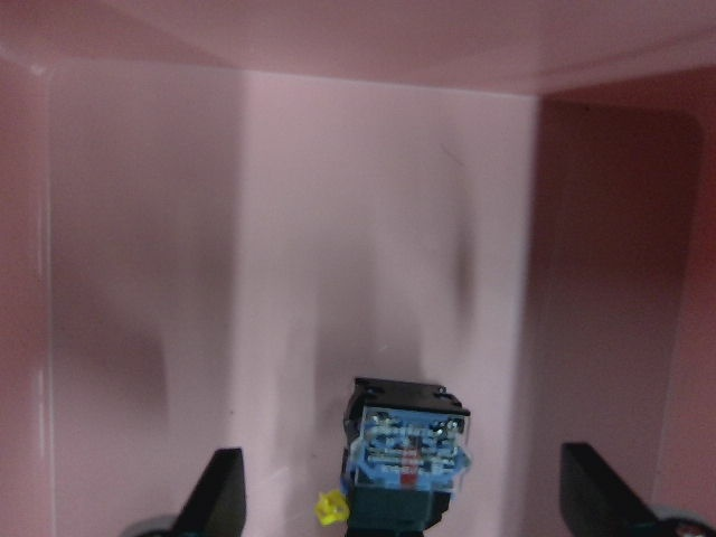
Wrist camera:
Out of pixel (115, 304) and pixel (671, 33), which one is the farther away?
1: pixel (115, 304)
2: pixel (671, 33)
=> 1
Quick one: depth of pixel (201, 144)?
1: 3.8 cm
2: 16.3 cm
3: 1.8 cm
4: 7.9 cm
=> 2
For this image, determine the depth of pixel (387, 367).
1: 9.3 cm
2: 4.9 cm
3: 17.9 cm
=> 3
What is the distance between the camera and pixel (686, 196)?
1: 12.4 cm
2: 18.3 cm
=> 2
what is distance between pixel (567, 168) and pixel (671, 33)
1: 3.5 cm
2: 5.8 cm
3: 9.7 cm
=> 2
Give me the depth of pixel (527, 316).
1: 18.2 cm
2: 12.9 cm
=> 1
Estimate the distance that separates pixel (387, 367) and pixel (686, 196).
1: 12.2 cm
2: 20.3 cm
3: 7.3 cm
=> 1
